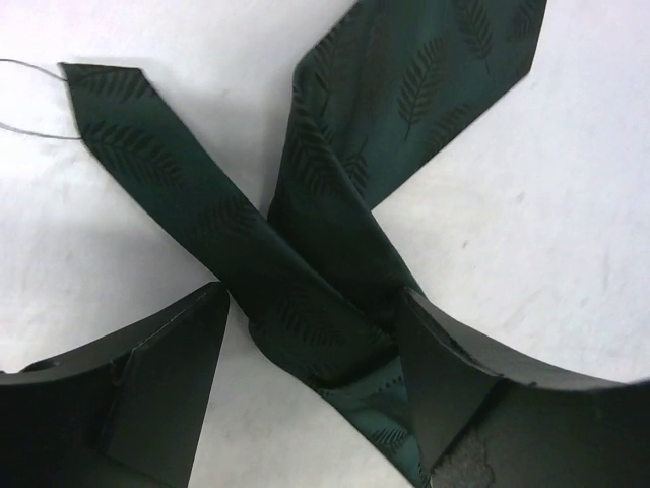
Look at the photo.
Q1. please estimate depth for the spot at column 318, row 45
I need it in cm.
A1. 14.3

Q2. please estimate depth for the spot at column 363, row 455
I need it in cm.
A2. 19.9

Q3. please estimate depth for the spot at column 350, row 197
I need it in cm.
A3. 15.0

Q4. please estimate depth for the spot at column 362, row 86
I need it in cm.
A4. 15.2

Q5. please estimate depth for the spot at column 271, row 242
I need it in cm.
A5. 14.7

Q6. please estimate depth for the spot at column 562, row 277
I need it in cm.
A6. 22.5

